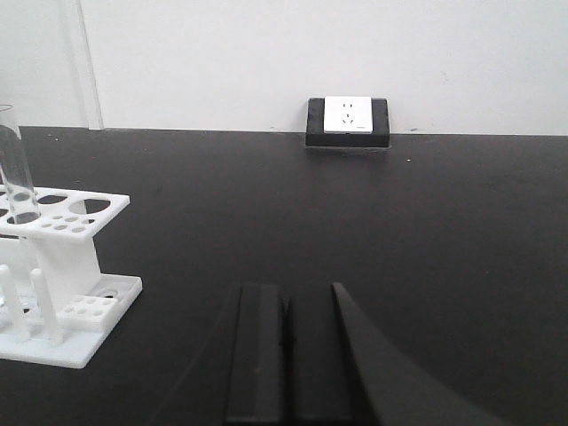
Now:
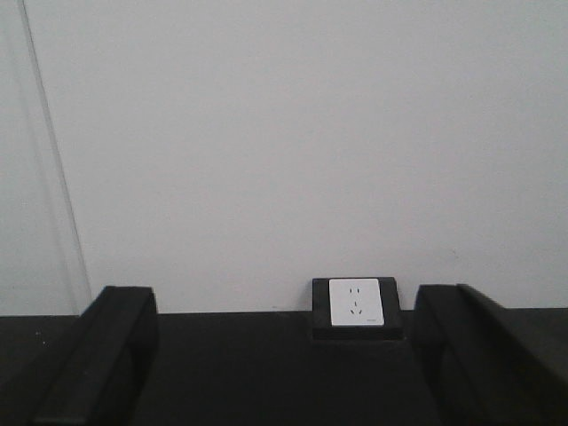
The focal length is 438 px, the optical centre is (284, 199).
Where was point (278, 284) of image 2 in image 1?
[276, 103]
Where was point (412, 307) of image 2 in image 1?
[400, 131]
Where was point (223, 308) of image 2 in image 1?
[223, 126]
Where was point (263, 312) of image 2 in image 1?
[260, 131]
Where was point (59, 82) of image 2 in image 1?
out of view
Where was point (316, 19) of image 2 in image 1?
out of view
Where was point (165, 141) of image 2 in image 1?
out of view
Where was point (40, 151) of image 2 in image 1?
out of view
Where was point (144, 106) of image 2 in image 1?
out of view
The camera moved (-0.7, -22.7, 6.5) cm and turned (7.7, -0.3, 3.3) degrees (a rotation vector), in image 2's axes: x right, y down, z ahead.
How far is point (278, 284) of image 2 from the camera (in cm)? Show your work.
Same point in image 1: (276, 103)
Lens distortion: small
Without the rotation = (276, 103) rotated by (-7.7, 0.3, -3.3) degrees = (275, 164)
Disparity in y = 164 − 284 = -120 px
Pixels from centre = 164 − 199 = -35 px
Depth = (focal length × move down − pixels from centre × move ahead) ÷ disparity = (438 × (-22.7) − (-35) × 6.5) ÷ (-120) = (-9942.6 − (-227.5)) ÷ (-120) = -9715.1 ÷ (-120) = 81.0 cm
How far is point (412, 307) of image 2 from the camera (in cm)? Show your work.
Same point in image 1: (400, 131)
Lens distortion: small
Without the rotation = (400, 131) rotated by (-7.7, 0.3, -3.3) degrees = (399, 184)
Disparity in y = 184 − 307 = -123 px
Pixels from centre = 184 − 199 = -15 px
Depth = (focal length × move down − pixels from centre × move ahead) ÷ disparity = (438 × (-22.7) − (-15) × 6.5) ÷ (-123) = (-9942.6 − (-97.5)) ÷ (-123) = -9845.1 ÷ (-123) = 80.0 cm
